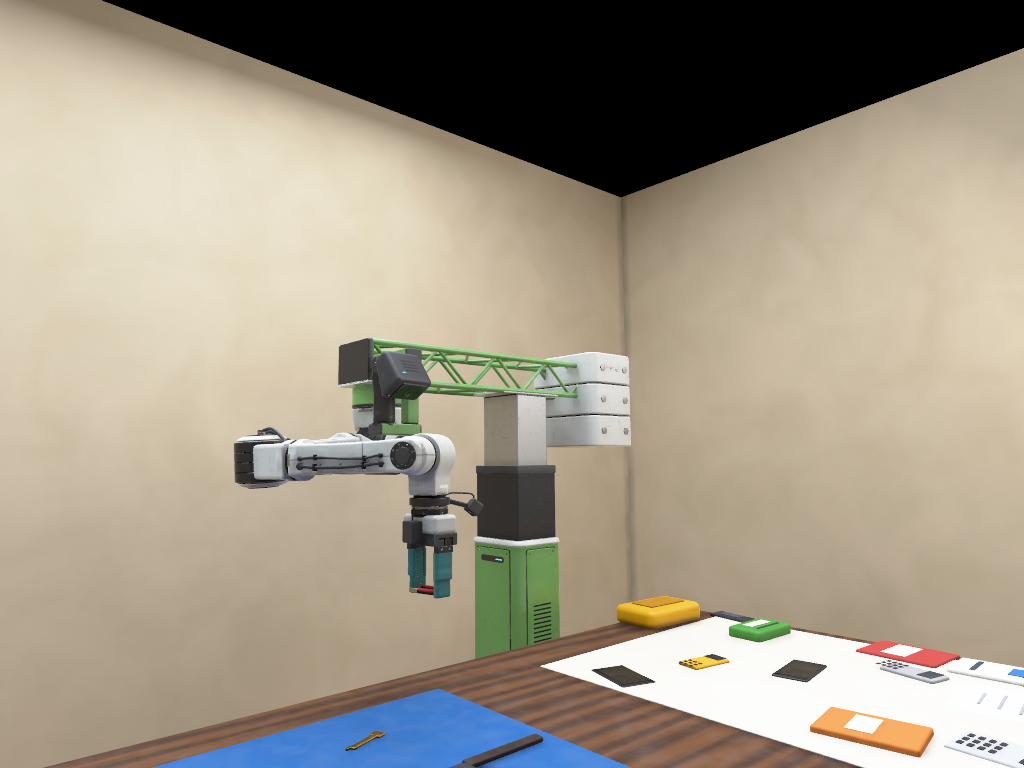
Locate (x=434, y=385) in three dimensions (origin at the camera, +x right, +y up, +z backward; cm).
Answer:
(-18.5, -0.4, -164.8)

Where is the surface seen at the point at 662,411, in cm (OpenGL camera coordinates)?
(77.5, -14.2, -354.5)

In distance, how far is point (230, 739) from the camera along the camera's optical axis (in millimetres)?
1066

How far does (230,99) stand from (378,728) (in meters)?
2.185

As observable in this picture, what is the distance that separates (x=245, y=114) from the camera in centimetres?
245.3

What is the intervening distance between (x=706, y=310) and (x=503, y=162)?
1.219 metres

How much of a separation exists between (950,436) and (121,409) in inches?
112.95

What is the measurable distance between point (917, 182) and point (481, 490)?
2.162m

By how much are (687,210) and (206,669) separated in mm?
2908

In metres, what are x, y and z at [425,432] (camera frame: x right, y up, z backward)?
(-0.357, -0.200, -2.843)

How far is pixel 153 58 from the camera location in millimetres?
2262

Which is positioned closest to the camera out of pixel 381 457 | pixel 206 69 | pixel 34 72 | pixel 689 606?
pixel 381 457

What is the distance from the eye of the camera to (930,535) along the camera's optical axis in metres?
2.593

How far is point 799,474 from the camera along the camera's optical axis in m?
2.985

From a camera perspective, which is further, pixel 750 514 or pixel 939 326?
pixel 750 514

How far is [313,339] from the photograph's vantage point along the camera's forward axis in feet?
8.364

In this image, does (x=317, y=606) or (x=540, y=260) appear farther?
(x=540, y=260)

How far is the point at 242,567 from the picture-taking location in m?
2.307

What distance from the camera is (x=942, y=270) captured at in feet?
8.602

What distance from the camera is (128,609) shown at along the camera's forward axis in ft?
6.806

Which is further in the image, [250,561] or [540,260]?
[540,260]

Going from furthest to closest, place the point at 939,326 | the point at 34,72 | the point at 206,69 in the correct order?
the point at 939,326 > the point at 206,69 > the point at 34,72

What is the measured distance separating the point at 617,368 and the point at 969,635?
1707 mm
